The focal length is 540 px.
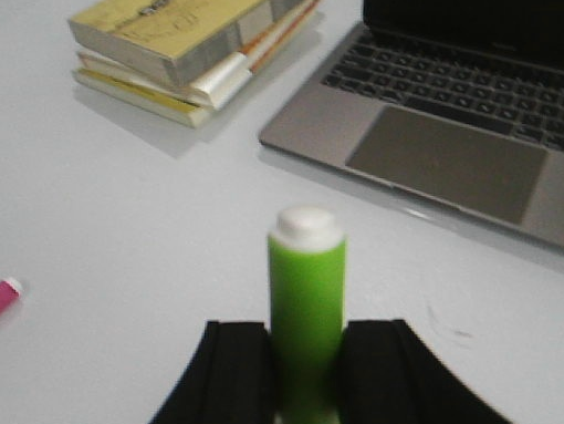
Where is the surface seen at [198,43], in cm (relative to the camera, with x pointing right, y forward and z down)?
(-6.9, 45.9, -14.0)

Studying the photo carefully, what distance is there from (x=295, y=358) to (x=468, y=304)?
0.273 meters

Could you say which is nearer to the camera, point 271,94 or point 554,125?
point 554,125

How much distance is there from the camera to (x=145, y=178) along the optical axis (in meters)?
0.458

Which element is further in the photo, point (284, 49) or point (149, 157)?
point (284, 49)

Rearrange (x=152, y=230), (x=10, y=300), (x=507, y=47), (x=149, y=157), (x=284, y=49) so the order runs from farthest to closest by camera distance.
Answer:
(x=284, y=49)
(x=507, y=47)
(x=149, y=157)
(x=152, y=230)
(x=10, y=300)

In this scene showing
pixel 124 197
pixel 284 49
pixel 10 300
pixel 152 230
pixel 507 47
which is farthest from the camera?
pixel 284 49

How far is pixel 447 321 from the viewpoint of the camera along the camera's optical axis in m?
0.344

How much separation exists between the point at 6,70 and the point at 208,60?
0.255m

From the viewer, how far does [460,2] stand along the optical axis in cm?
51.5

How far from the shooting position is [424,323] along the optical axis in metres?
0.344

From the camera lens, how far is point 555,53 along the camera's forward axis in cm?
49.5

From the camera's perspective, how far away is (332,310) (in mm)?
103

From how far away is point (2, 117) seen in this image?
0.532 metres

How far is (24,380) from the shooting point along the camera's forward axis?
1.123 feet

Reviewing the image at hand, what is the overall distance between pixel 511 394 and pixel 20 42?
60.6 cm

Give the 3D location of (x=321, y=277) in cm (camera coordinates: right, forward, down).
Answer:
(0.7, 9.8, 1.2)

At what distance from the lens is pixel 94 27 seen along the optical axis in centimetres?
50.1

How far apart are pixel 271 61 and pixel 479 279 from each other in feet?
1.029

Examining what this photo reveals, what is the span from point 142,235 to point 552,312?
290 millimetres

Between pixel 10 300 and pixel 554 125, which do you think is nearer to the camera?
pixel 10 300

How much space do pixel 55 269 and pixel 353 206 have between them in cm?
22.4

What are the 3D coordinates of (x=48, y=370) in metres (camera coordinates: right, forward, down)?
(-0.145, 0.346, 0.099)
